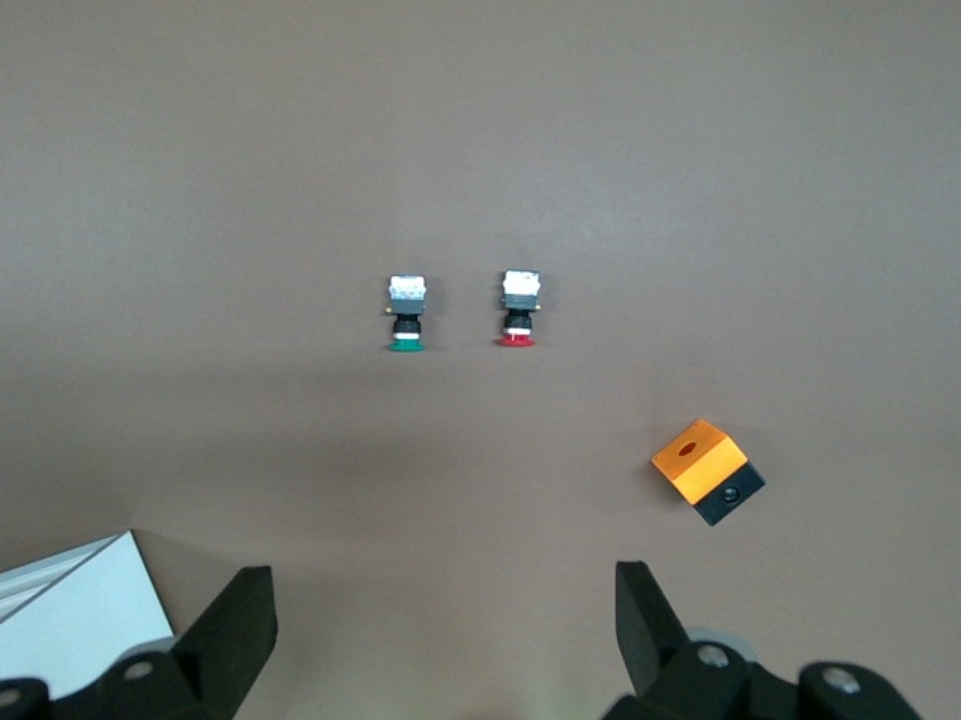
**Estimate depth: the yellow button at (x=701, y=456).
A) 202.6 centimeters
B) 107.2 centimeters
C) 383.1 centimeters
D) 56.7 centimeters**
D) 56.7 centimeters

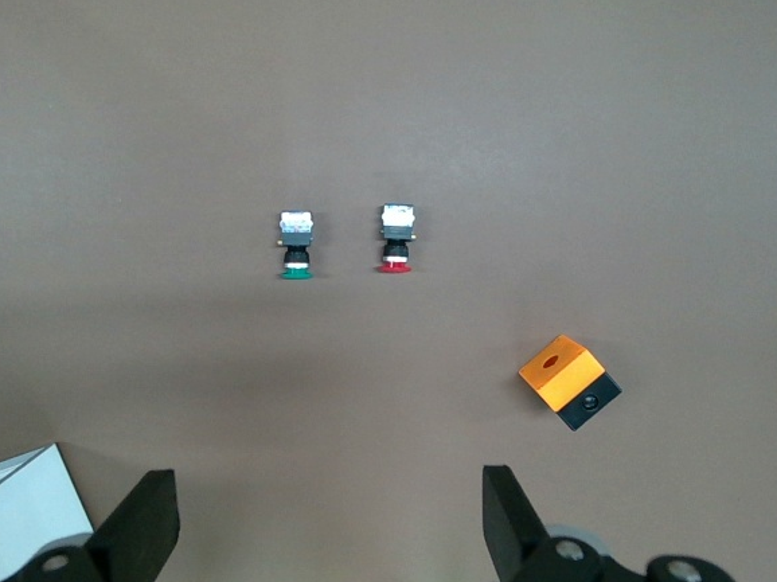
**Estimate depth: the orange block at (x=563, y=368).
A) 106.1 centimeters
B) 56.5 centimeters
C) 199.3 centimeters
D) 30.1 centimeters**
B) 56.5 centimeters

